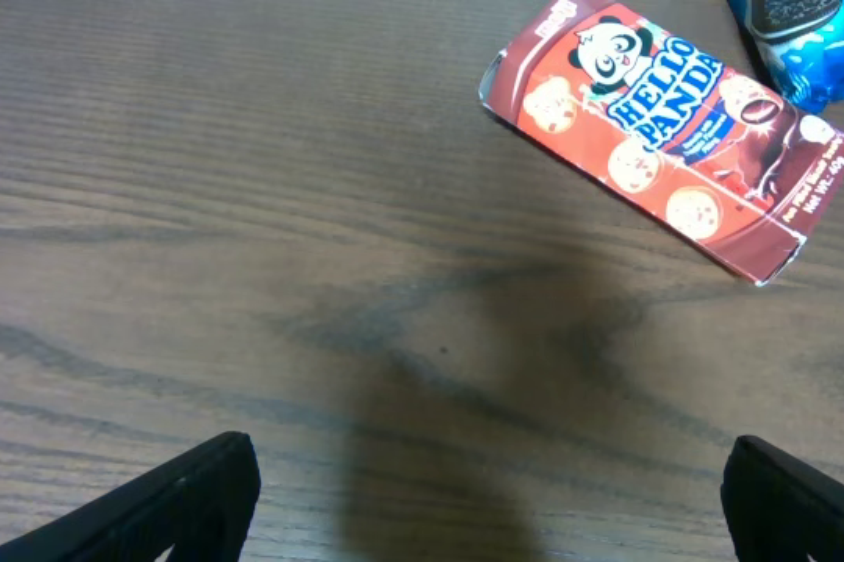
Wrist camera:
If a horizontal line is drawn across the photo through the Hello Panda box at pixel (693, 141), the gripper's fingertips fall below it.
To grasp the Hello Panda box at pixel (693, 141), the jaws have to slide right.
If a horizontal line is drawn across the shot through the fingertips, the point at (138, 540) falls below it.
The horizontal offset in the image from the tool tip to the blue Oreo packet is 15 cm to the right.
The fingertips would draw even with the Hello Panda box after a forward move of 13 cm.
